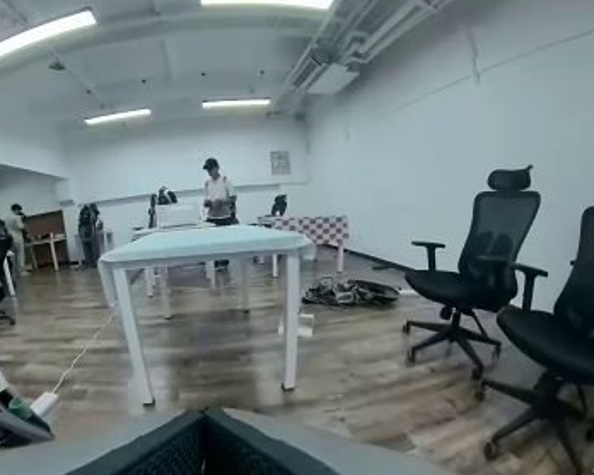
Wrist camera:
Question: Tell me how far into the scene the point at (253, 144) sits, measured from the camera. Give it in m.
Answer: 5.683 metres

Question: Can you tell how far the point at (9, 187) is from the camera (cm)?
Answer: 342.0 centimetres

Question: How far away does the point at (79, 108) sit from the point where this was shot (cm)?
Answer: 368.7 centimetres

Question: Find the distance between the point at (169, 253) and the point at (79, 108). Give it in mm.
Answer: 5281 millimetres

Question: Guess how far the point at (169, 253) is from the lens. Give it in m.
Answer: 0.885 metres

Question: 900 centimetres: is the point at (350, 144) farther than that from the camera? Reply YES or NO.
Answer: NO

